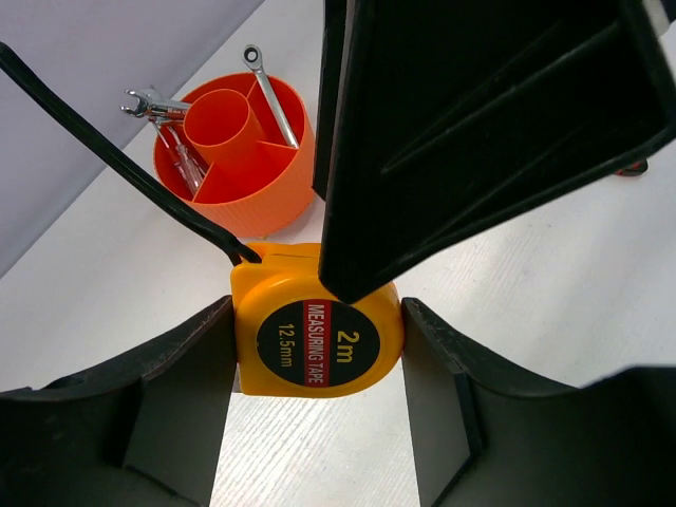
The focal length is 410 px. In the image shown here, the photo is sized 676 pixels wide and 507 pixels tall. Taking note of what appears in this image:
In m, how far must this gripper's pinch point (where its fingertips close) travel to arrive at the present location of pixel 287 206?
0.254

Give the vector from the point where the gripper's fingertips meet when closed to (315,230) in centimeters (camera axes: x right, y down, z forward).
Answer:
(-1.4, -4.7, 28.3)

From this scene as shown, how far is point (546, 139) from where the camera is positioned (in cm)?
8.1

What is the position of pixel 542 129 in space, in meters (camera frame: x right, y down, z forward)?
(0.041, -0.025, 0.080)

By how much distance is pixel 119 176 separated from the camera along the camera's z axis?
50.6 cm

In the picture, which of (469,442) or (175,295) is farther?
(175,295)

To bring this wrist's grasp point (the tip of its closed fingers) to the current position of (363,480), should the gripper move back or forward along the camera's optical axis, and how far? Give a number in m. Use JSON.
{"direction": "forward", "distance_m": 0.189}

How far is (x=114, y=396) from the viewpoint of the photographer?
6.5cm

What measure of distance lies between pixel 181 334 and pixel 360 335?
0.053m

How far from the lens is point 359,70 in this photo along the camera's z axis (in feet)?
0.248

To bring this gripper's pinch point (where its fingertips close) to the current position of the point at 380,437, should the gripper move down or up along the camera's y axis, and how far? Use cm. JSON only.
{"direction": "down", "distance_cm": 13.4}

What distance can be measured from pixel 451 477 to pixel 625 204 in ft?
1.322

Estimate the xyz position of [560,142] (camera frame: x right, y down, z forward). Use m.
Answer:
(0.045, -0.023, 0.081)

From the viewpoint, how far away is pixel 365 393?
36.3cm

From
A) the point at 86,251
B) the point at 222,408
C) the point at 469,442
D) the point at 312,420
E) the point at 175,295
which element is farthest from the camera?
the point at 86,251

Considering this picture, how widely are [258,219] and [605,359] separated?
1.063 feet

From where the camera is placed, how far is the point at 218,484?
357mm

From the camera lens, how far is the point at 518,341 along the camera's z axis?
1.169ft

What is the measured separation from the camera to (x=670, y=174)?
38.5cm

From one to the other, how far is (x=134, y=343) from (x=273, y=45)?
40.8cm

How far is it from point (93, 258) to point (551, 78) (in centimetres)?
50.7

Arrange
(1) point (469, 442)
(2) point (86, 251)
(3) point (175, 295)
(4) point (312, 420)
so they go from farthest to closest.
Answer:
1. (2) point (86, 251)
2. (3) point (175, 295)
3. (4) point (312, 420)
4. (1) point (469, 442)

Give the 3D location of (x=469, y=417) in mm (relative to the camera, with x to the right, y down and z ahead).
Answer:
(24, 27, 71)

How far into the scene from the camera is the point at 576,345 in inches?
13.64

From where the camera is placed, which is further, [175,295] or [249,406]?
[175,295]

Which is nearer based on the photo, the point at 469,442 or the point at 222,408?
the point at 469,442

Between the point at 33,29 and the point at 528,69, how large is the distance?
1.672 feet
